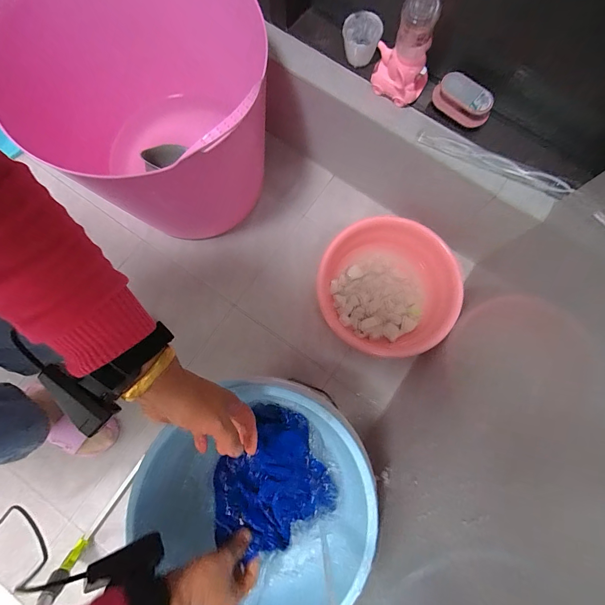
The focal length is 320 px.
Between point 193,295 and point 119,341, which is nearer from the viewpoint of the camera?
point 119,341

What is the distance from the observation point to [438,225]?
85.8cm

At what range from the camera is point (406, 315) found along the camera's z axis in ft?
2.672

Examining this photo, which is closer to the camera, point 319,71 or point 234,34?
point 234,34

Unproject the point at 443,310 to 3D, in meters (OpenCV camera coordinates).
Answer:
(0.335, 0.020, 0.768)

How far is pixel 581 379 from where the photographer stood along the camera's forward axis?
740 mm

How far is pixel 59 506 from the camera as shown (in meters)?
0.733

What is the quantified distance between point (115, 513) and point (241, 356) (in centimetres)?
43.7

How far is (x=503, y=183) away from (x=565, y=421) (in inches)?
22.07

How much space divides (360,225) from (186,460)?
0.608m

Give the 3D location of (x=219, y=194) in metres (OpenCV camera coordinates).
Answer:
(-0.230, -0.298, 0.899)

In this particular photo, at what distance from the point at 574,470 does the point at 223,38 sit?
1.180 meters

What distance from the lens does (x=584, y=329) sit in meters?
0.724

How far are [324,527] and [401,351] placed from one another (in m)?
0.378

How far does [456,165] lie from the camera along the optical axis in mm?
657

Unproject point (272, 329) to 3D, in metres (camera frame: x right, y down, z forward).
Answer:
(-0.075, 0.069, 0.818)

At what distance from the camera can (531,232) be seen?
73.4cm

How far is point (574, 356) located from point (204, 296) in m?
0.887

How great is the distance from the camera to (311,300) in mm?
809

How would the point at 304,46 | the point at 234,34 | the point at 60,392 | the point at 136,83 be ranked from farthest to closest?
the point at 136,83, the point at 304,46, the point at 234,34, the point at 60,392

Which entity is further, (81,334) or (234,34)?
(234,34)

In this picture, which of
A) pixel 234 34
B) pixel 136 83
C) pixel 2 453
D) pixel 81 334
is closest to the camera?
pixel 81 334

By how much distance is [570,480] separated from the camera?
2.342 ft
